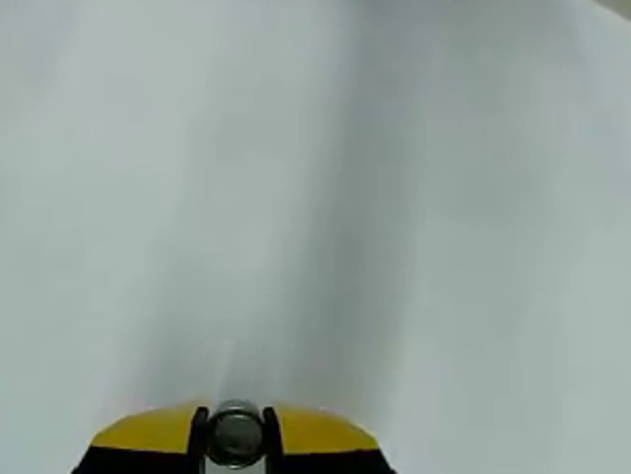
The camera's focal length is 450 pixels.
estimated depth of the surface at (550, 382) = 173 mm
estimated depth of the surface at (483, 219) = 193 mm
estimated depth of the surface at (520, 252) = 191 mm
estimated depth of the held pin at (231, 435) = 109 mm
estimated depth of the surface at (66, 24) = 192 mm
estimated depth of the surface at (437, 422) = 159 mm
